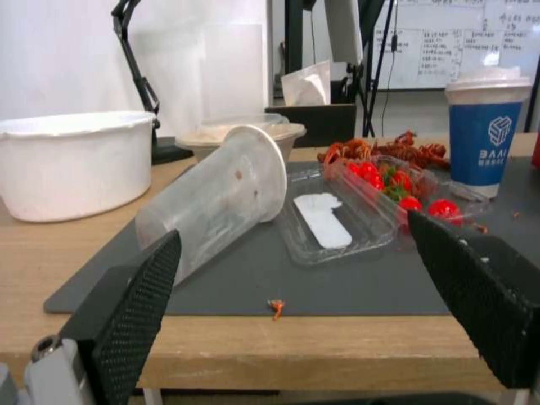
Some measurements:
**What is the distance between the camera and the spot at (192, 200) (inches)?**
9.2 in

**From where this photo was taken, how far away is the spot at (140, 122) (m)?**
0.385 m

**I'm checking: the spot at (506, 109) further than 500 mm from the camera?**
No

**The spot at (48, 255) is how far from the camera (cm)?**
28.8 cm

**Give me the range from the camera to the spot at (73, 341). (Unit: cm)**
6.6 cm

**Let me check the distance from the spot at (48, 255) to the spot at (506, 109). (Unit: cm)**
54.0 cm

